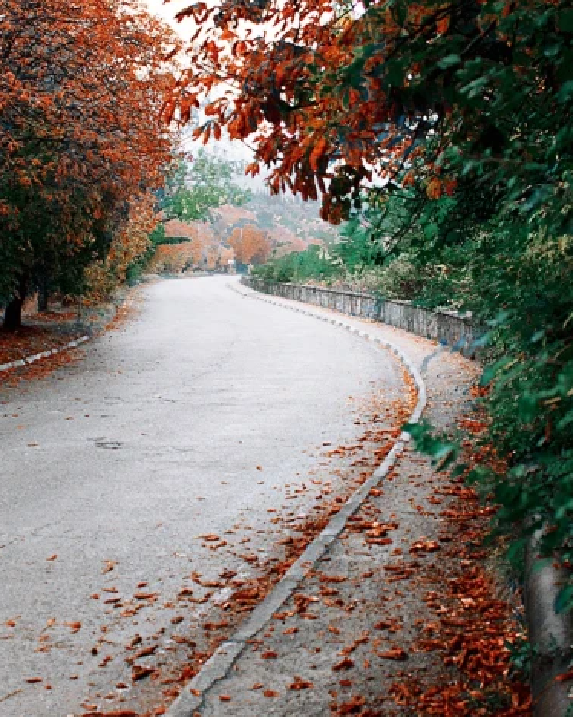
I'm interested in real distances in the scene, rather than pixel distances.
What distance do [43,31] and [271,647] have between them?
16.9m

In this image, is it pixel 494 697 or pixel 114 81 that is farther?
pixel 114 81

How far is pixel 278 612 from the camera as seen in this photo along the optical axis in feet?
21.4

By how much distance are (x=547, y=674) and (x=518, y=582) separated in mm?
2021

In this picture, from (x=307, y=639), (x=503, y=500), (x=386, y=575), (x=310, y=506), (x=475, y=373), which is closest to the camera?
(x=503, y=500)

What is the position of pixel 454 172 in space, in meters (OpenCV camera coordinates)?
(1.15, -1.27, 6.64)

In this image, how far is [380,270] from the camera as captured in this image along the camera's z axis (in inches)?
1475

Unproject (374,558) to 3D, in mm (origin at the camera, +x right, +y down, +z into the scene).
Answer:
(715, 1626, 7724)

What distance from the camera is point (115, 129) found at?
21.5 metres

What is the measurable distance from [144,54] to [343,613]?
1826 centimetres

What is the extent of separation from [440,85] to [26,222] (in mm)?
18430

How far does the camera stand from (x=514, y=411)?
648 cm

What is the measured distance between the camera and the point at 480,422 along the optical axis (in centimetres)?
1267

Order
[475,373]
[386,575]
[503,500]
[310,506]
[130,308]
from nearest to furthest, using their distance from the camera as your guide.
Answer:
[503,500] < [386,575] < [310,506] < [475,373] < [130,308]

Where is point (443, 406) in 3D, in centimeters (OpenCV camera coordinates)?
(247, 76, 1503)

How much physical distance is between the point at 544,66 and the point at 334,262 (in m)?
48.1

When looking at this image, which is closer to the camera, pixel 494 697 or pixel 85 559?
pixel 494 697

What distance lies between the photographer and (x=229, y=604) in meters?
6.88

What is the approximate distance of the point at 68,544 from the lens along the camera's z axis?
832 cm

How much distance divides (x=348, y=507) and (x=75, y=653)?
381cm

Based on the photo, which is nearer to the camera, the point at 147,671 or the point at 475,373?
the point at 147,671

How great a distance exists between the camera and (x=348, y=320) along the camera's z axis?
3827 cm

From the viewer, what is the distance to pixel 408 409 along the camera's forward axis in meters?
15.9
